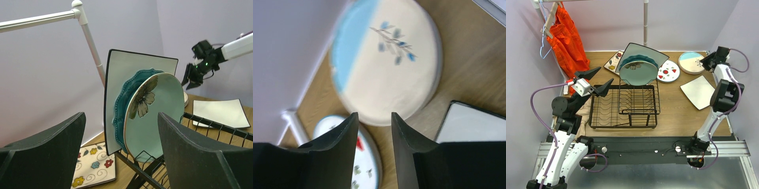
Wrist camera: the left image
The axial distance from the jaws to the dark teal scalloped plate at (121,106) is 9.8 cm.
Relative to my fingers, the pale square plate at (130,65) is on my right.
To be level with the pale square plate at (130,65), the gripper must still advance 17.2 cm.
